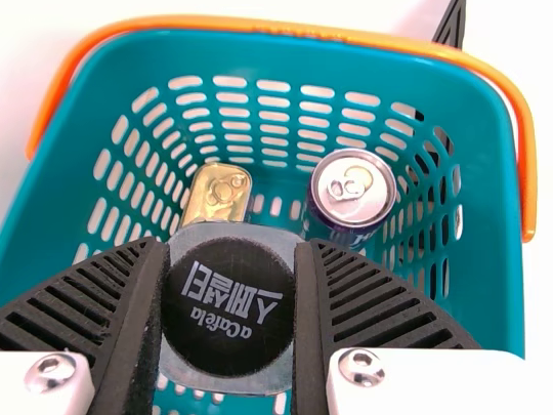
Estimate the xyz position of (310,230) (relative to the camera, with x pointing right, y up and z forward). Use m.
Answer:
(0.025, -0.017, 0.296)

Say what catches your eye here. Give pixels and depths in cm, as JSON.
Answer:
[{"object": "dark can", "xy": [353, 189], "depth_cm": 26.0}, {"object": "gold tin", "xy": [220, 191], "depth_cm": 37.3}, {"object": "coffee bottle", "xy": [228, 303], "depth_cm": 10.9}]

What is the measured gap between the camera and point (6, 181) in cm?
34.0

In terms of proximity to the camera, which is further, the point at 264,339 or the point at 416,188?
the point at 416,188

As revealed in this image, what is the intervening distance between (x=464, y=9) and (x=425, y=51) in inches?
4.57

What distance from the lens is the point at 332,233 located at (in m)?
0.27

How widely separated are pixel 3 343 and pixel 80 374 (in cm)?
2.5

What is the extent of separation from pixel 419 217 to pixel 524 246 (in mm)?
72

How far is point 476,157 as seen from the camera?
23.9 centimetres

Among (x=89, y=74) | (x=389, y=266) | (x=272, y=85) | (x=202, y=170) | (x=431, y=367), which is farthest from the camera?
(x=202, y=170)

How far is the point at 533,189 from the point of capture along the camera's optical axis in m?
0.20

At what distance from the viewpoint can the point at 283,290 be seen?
0.364 ft

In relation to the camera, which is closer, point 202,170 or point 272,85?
point 272,85

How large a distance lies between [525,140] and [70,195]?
0.26 meters

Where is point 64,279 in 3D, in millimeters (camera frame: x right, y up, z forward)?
(-52, -18, 95)

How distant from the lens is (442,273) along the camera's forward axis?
25.7cm

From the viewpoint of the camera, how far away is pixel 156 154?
33.7cm

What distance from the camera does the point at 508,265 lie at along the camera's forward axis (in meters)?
0.19
